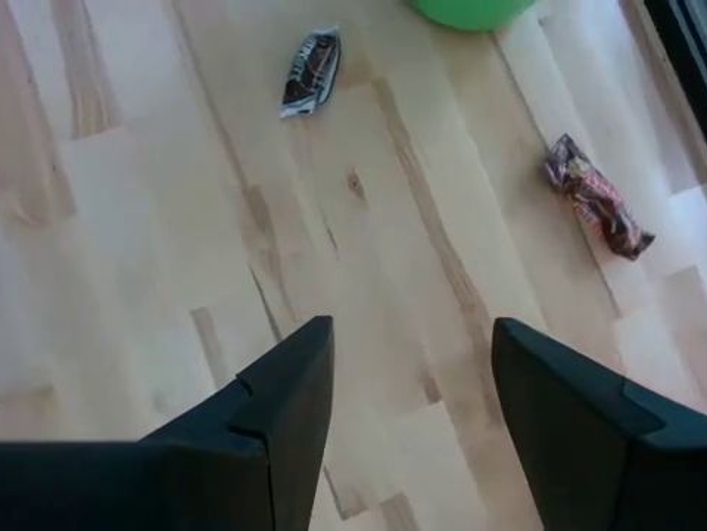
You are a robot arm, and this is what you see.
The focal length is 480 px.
Q: From where the camera stands, is point x=514, y=329 or point x=421, y=120 closer?
A: Point x=514, y=329.
Q: So which is further, point x=511, y=398 or point x=143, y=272?
A: Point x=143, y=272.
Q: What is the distance between point x=120, y=30 and point x=449, y=475, measured point to point?
A: About 364 millimeters.
Q: Report the depth value at point x=423, y=491.
A: About 304 millimeters.
